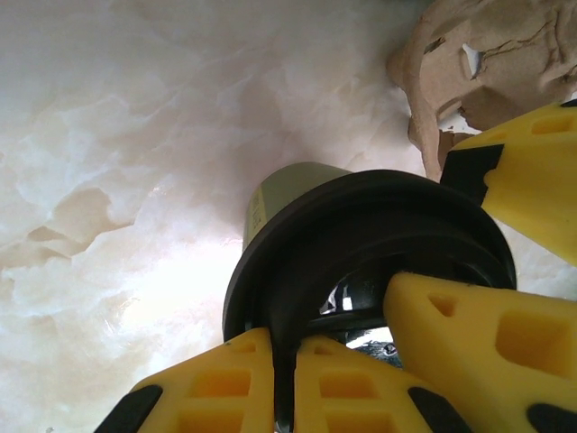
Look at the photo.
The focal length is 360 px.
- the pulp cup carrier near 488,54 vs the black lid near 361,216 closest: The black lid
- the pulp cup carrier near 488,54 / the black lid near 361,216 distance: 0.185m
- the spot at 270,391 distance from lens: 0.064m
